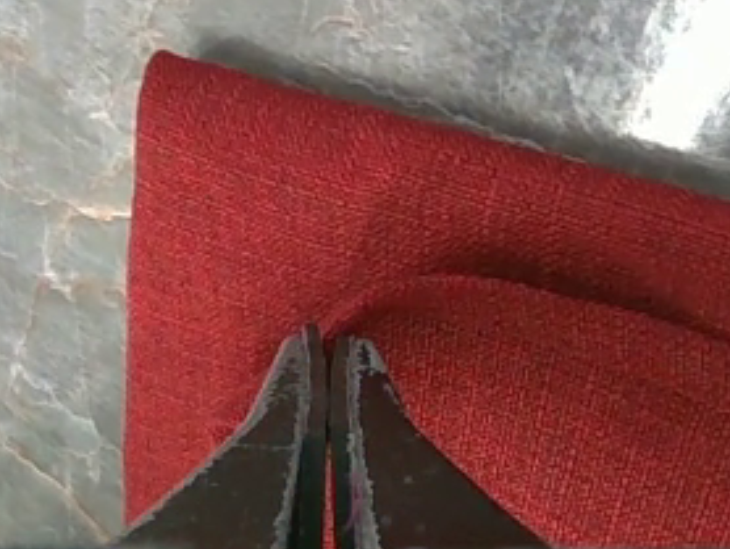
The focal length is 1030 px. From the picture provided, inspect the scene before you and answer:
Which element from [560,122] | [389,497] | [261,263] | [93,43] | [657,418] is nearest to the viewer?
[389,497]

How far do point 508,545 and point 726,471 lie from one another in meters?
0.059

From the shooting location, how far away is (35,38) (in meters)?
0.226

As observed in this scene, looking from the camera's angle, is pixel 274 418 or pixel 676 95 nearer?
pixel 274 418

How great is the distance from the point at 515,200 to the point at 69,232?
0.129 m

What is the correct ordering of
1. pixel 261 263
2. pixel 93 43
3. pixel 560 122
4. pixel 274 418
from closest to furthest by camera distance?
pixel 274 418, pixel 560 122, pixel 261 263, pixel 93 43

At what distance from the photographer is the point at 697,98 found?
0.468 ft

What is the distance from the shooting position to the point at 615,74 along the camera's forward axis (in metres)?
0.149

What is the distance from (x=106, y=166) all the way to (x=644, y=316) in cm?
13.1

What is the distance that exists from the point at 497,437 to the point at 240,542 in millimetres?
72

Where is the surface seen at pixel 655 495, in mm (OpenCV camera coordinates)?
(37, 28, 133)

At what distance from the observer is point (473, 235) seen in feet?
0.503

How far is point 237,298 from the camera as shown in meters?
0.186

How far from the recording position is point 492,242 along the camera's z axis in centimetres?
15.2

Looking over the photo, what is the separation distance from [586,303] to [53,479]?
0.603 feet

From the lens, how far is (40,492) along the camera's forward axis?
0.283m

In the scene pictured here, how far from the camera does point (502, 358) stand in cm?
14.6

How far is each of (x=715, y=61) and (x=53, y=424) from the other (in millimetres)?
195

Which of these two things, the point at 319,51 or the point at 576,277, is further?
the point at 319,51

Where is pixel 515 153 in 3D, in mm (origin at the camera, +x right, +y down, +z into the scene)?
(22, -18, 150)

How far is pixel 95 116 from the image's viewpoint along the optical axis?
222 mm

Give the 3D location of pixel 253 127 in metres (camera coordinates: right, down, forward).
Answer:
(-0.019, -0.025, 0.172)

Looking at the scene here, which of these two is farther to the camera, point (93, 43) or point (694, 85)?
point (93, 43)
